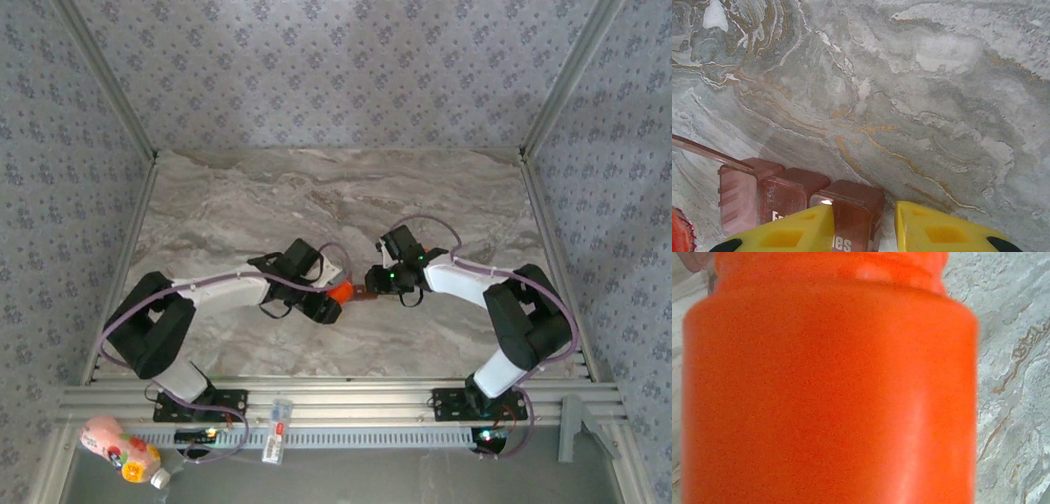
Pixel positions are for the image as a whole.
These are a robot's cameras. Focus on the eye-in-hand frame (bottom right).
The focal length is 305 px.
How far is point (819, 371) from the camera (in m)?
0.046
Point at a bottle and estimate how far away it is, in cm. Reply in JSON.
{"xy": [828, 410], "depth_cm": 4.6}
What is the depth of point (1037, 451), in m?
0.191
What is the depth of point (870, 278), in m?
0.050
